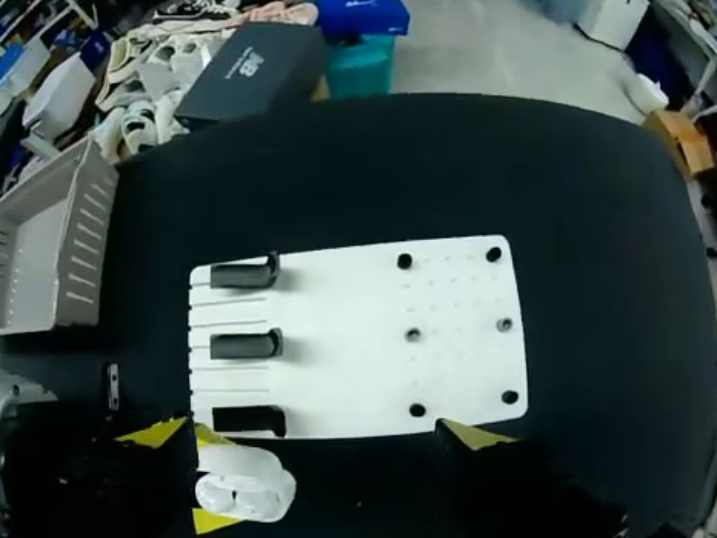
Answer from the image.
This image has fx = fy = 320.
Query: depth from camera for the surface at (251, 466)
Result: Close to 4.7 in.
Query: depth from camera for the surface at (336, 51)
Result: Close to 39.1 in.
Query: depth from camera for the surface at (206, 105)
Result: Close to 20.6 in.
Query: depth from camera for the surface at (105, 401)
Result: Close to 10.2 in.
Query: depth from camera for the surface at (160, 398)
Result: Close to 10.2 in.
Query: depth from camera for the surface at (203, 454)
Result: Close to 4.8 in.
